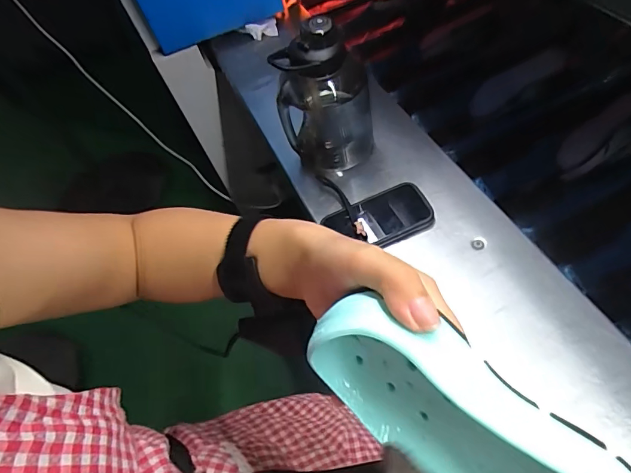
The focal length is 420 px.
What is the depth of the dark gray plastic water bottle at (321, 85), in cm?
63.0
